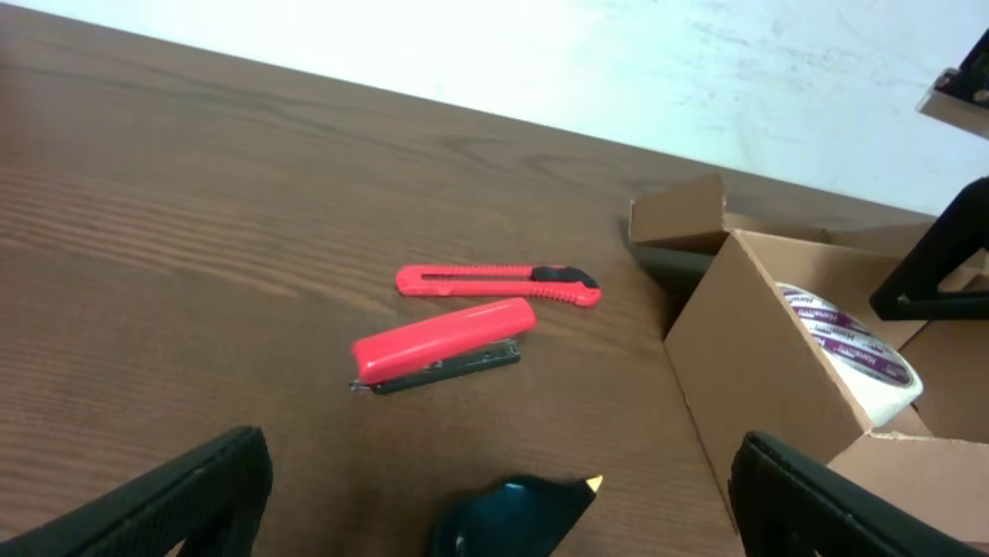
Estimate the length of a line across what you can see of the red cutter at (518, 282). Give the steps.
Real span ≈ 14.5 cm
Edge pixels: (396, 276), (598, 287)
Apparent span = √((598 − 396)² + (287 − 276)²) = 202 px
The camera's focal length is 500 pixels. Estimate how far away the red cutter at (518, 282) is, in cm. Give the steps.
Distance = focal length × real span / apparent span = 500 × 14.5 / 202 = 35.9 cm
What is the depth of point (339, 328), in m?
0.302
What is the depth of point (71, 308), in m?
0.271
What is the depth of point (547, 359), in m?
0.320
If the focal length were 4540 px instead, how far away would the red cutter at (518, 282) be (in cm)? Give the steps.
Distance = focal length × real span / apparent span = 4540 × 14.5 / 202 = 325.9 cm
